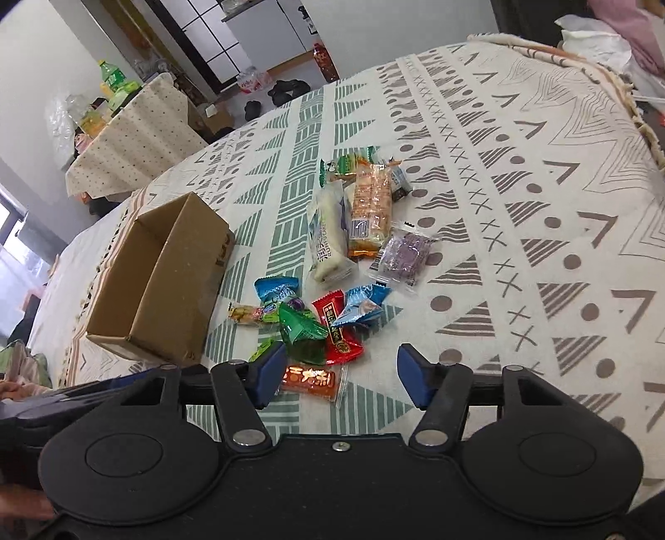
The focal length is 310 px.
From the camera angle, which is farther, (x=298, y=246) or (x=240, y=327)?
(x=298, y=246)

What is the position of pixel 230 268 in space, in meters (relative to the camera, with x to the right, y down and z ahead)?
(-0.141, -0.004, 0.377)

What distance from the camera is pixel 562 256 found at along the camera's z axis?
20.8 centimetres

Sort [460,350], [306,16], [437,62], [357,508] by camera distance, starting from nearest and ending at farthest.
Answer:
[357,508] < [460,350] < [437,62] < [306,16]

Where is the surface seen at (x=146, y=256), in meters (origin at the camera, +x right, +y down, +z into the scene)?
(-0.296, -0.024, 0.406)

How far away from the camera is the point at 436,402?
0.070 m

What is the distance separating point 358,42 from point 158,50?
98.01 inches

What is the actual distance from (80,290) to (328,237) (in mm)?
835

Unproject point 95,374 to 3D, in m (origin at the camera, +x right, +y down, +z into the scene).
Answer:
(-0.445, 0.185, 0.407)

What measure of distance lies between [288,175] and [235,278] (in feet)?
0.609

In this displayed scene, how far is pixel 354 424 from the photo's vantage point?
8.75 inches

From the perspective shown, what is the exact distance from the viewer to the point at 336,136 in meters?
0.455

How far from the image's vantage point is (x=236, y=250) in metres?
0.394

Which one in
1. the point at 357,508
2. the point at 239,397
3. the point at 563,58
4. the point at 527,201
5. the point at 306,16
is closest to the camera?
the point at 357,508

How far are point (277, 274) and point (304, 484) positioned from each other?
30.4 cm

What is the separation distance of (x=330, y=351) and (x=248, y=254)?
0.184 meters

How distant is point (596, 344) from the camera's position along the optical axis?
0.536 ft

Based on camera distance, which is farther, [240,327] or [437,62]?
[437,62]

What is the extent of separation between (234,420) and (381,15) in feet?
5.427

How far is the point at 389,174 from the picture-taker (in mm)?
288

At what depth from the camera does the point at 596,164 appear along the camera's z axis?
222 mm

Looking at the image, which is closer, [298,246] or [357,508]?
[357,508]

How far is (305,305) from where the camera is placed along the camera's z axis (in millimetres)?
295
